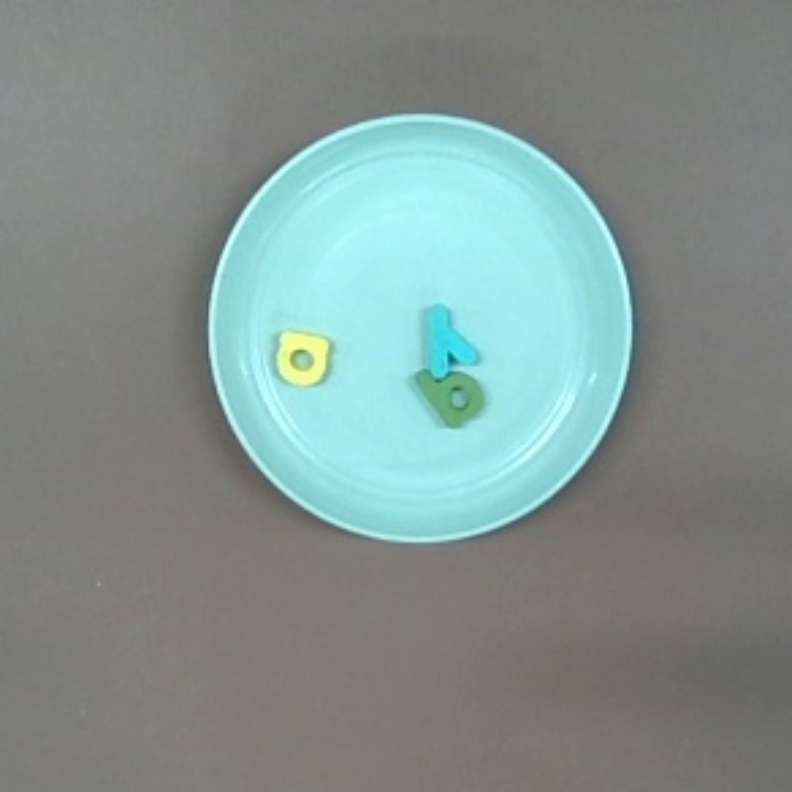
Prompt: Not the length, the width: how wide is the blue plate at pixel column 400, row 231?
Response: 19.8 cm

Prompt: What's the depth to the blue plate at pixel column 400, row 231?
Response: 49.8 cm

